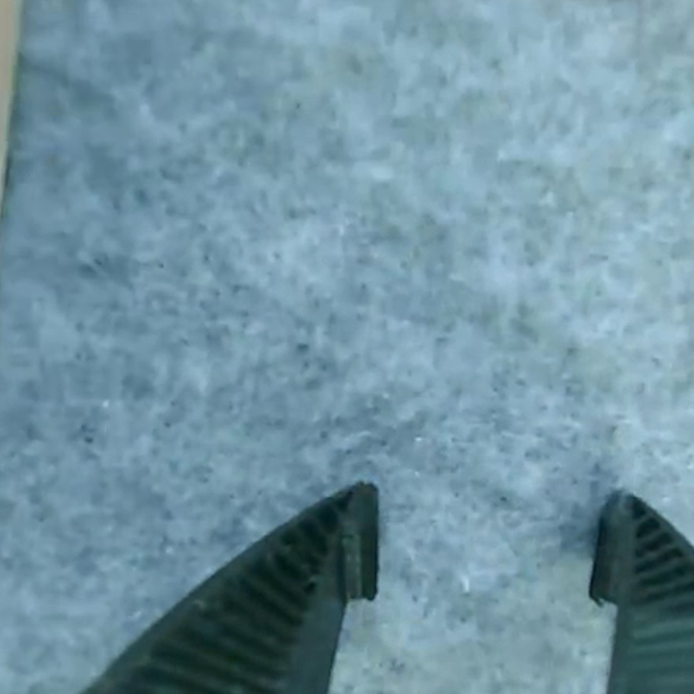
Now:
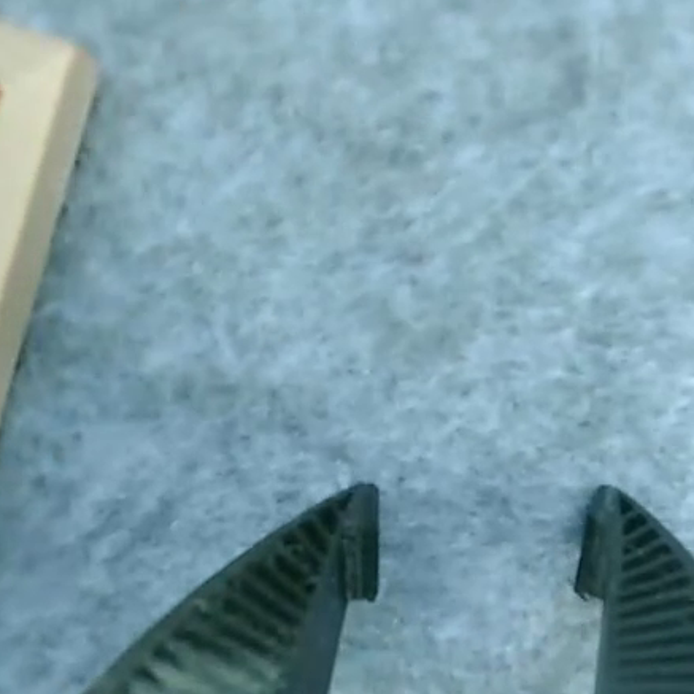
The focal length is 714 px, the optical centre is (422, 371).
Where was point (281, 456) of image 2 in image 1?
[550, 415]
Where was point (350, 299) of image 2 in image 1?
[685, 290]
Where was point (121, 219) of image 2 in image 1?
[496, 119]
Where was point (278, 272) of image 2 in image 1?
[628, 235]
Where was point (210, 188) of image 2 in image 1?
[598, 124]
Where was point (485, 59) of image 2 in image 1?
out of view
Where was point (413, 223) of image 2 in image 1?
out of view
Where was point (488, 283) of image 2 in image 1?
out of view
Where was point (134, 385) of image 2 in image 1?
[438, 289]
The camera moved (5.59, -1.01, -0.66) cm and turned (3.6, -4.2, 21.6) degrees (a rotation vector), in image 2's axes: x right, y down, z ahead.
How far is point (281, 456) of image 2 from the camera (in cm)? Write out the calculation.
Same point in image 1: (550, 415)
Lens distortion: small
Corrected for the turn = (550, 415) rotated by (-3.6, 4.2, -21.6) degrees = (620, 399)
Shift in x = 620 − 281 = 339 px
Pixels from centre = 620 − 422 = 198 px
Depth = (focal length × move right − pixels from centre × move ahead) ÷ shift = (714 × 5.59 − 198 × (-0.66)) ÷ 339 = (3991.26 − (-130.68)) ÷ 339 = 4121.94 ÷ 339 = 12.2 cm
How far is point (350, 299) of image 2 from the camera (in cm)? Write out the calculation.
Same point in image 1: (685, 290)
Lens distortion: small
Corrected for the turn = (685, 290) rotated by (-3.6, 4.2, -21.6) degrees = (701, 230)
Shift in x = 701 − 350 = 351 px
Pixels from centre = 701 − 422 = 279 px
Depth = (focal length × move right − pixels from centre × move ahead) ÷ shift = (714 × 5.59 − 279 × (-0.66)) ÷ 351 = (3991.26 − (-184.14)) ÷ 351 = 4175.4 ÷ 351 = 11.9 cm
